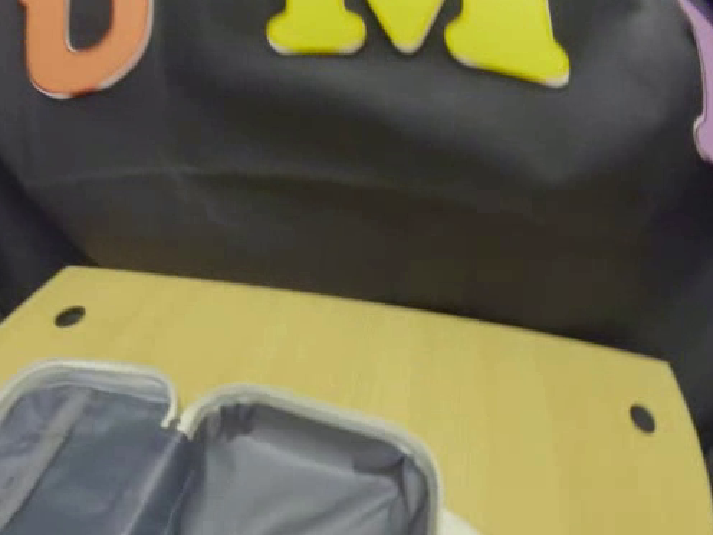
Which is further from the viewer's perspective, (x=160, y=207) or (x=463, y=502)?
(x=160, y=207)

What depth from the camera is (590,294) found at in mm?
664

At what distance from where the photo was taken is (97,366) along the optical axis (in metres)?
0.40

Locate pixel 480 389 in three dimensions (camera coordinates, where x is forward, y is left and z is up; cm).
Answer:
(52.6, -15.0, -15.1)

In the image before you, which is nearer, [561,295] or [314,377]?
[314,377]

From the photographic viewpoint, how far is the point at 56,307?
0.61 meters

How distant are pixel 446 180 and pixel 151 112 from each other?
15.49 inches

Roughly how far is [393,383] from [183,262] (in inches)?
14.58

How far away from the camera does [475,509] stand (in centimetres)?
37.2

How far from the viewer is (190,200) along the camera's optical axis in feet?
2.08

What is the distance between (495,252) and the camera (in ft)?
2.18

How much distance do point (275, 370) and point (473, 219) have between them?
0.35m

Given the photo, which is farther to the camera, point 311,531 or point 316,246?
point 316,246

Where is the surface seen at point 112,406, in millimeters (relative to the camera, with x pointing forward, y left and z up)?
(376, 224, -138)

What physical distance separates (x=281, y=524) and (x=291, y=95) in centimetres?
55.4

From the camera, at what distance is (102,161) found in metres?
0.56

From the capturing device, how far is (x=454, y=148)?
60.0 centimetres

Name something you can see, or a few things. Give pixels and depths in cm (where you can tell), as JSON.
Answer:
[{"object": "tabletop", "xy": [529, 426], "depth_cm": 47.5}, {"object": "suitcase", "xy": [69, 483]}]
